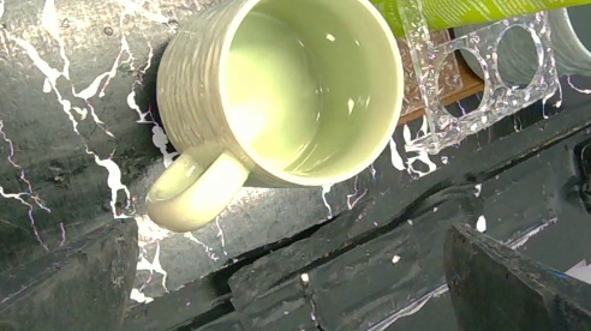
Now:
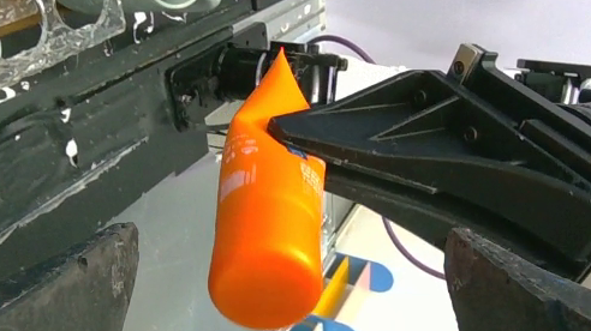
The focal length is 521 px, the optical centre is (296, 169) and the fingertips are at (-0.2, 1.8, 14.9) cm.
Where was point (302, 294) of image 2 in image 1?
out of view
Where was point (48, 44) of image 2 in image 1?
[489, 105]
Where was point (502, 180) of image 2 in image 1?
out of view
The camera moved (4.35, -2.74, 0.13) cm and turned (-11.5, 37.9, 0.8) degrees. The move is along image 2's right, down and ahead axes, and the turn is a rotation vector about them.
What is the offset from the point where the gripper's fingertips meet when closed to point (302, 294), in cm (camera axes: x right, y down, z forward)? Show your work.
Match in image 1: out of view, so can't triangulate
Estimated depth ≈ 13.7 cm
Right of the camera = (x - centre x) · depth / focal length = (302 - 296) · 13.7 / 521 = 0.2 cm
Down from the camera = (y - centre y) · depth / focal length = (294 - 169) · 13.7 / 521 = 3.3 cm
From the fingertips = (right, down, depth) - fingertips = (0.2, 3.3, 13.7) - (-0.2, 1.8, 14.9) = (0.4, 1.5, -1.2) cm
Is that point where the fingertips would close? yes
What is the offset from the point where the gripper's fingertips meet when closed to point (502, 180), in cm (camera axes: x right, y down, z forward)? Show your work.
Match in image 1: out of view, so can't triangulate
Estimated depth ≈ 18.5 cm
Right of the camera = (x - centre x) · depth / focal length = (502 - 296) · 18.5 / 521 = 7.3 cm
Down from the camera = (y - centre y) · depth / focal length = (180 - 169) · 18.5 / 521 = 0.4 cm
From the fingertips = (right, down, depth) - fingertips = (7.3, 0.4, 18.5) - (-0.2, 1.8, 14.9) = (7.5, -1.4, 3.6) cm
Is that point where the fingertips would close? no
